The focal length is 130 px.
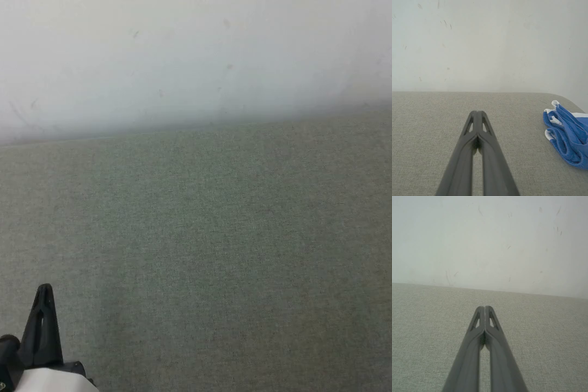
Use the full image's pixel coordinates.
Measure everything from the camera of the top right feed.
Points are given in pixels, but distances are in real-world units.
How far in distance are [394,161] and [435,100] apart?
8.01 inches

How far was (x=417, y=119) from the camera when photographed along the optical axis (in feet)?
0.971

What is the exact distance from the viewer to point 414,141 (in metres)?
0.240

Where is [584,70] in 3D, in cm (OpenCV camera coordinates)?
(39.3, -11.7, 58.8)

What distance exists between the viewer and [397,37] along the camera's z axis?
469 mm

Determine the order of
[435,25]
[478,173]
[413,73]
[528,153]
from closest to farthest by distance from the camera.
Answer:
[478,173], [528,153], [435,25], [413,73]

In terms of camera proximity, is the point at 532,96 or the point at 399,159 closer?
the point at 399,159

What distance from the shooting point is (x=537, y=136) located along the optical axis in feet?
0.939

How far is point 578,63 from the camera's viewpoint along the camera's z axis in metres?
0.572

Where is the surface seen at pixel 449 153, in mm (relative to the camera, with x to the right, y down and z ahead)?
(-70, 96, 227)

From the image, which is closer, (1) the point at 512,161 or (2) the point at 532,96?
(1) the point at 512,161

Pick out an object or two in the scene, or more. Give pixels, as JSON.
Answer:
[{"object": "white band", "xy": [585, 115]}]

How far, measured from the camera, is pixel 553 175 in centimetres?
21.7

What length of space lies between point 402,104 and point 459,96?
16.1 centimetres

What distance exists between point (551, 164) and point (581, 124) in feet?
0.307

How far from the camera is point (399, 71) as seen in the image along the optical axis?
1.753 ft

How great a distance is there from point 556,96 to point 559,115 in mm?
235

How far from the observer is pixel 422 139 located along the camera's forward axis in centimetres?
24.6
